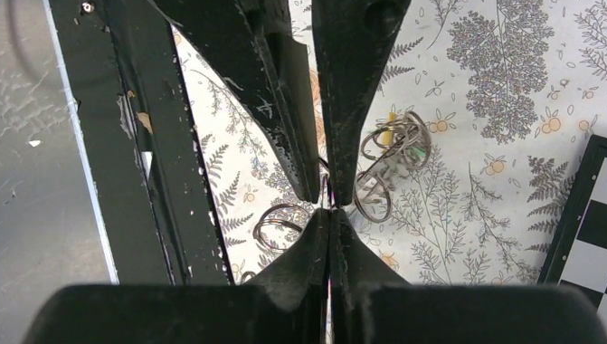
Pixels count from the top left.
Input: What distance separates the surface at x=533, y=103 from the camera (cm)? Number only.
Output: 32.8
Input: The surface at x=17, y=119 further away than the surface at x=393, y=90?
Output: yes
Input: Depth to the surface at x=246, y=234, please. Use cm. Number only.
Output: 39.3
